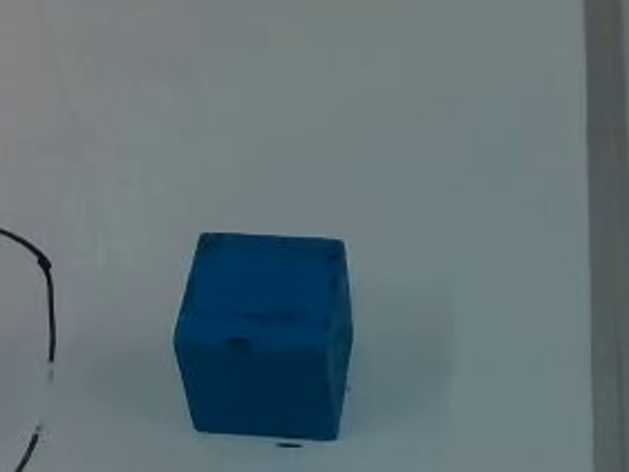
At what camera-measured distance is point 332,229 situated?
0.530 metres

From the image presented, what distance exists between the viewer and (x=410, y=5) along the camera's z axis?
627mm

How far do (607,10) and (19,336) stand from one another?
0.294 metres

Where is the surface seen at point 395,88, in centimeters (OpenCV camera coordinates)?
(3.4, -6.2, 58.6)

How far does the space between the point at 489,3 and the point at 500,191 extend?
0.400ft

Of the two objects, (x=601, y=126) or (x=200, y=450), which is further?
(x=601, y=126)

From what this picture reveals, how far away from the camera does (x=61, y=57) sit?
62.1 cm

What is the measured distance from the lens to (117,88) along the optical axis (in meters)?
0.603

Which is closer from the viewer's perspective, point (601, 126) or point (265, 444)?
point (265, 444)

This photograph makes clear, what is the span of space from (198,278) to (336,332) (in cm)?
4.8

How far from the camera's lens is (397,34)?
612mm

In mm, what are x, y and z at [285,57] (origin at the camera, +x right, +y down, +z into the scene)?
(-12, -77, 609)

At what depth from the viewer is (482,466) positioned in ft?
1.459

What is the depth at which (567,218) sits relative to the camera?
0.523 meters

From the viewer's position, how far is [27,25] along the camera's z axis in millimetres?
640

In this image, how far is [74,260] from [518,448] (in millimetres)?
189

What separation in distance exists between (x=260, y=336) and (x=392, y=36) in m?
0.225

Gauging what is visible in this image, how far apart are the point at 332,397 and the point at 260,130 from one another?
0.543 feet

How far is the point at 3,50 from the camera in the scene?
0.629m

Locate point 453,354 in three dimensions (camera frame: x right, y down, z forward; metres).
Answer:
(0.049, 0.042, 0.480)
